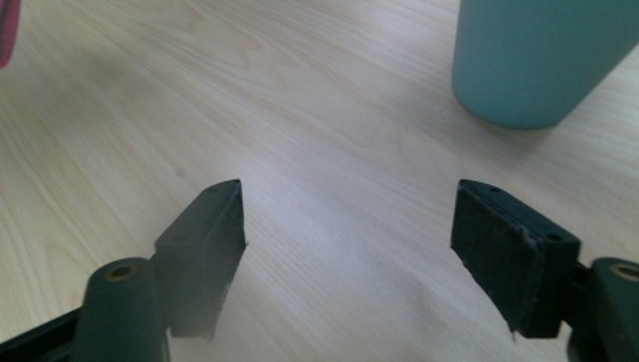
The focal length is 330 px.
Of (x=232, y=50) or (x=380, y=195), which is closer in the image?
(x=380, y=195)

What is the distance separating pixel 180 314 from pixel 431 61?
213mm

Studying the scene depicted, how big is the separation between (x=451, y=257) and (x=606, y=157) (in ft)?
0.322

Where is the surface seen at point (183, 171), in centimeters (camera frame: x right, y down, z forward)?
(-8.3, -0.6, 20.1)

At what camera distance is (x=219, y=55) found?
10.03 inches

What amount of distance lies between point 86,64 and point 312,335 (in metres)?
0.289

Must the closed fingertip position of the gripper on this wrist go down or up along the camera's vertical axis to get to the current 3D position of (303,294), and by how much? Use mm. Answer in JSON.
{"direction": "down", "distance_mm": 47}

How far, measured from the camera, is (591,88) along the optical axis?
0.504 feet

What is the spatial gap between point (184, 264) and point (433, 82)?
192 millimetres

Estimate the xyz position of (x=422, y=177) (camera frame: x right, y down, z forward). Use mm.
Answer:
(55, -2, 175)

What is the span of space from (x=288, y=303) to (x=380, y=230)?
5.6 centimetres

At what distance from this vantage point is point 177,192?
19.3cm

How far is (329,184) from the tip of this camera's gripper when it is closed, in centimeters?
6.9

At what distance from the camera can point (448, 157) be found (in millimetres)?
179

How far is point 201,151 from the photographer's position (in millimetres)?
207

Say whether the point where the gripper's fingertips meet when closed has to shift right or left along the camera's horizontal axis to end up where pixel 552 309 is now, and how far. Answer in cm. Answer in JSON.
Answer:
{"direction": "right", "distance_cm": 3.9}

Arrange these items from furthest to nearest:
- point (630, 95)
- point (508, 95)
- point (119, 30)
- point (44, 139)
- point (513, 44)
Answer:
1. point (119, 30)
2. point (44, 139)
3. point (630, 95)
4. point (508, 95)
5. point (513, 44)

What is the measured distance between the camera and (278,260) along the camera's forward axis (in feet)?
0.535

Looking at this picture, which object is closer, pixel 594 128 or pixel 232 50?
pixel 594 128

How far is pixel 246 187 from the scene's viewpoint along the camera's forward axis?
18.8cm

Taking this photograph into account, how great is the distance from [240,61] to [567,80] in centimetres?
20.4

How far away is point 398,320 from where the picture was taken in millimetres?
141

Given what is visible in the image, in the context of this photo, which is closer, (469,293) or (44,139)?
(469,293)

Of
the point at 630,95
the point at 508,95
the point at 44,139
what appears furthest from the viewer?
the point at 44,139

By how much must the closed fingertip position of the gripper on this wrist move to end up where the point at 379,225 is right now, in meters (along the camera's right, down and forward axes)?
(0.021, 0.016, 0.052)

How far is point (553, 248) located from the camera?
64 millimetres

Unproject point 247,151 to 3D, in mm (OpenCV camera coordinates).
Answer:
(-44, -18, 201)
